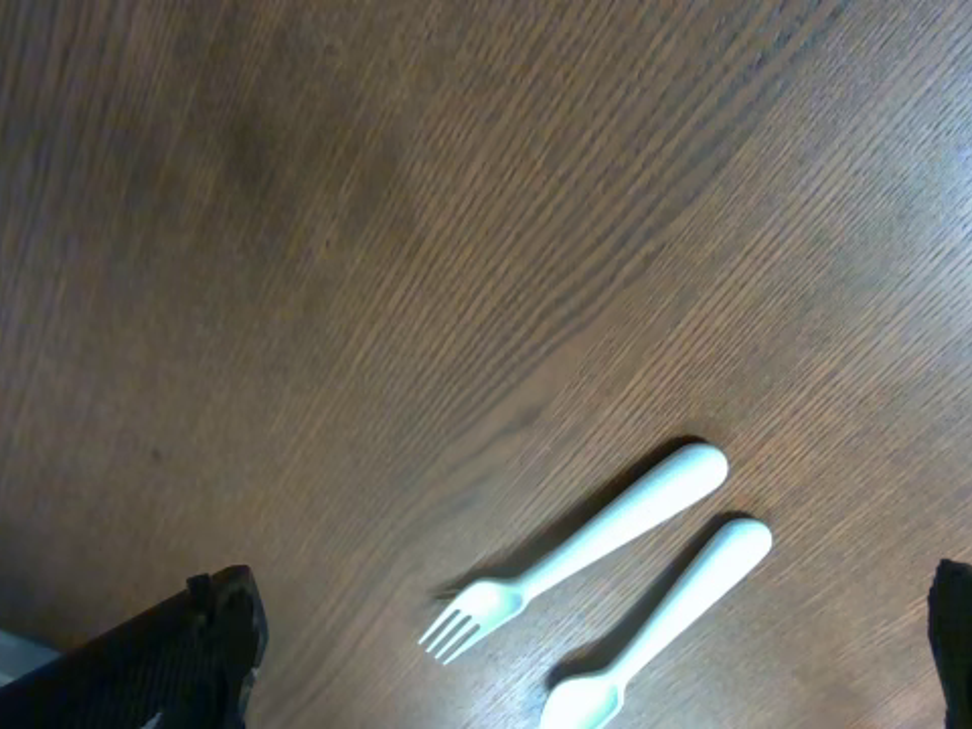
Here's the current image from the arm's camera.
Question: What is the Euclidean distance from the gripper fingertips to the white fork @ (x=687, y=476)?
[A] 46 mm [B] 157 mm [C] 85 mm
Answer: B

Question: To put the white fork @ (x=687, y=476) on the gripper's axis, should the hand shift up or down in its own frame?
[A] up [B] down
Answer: B

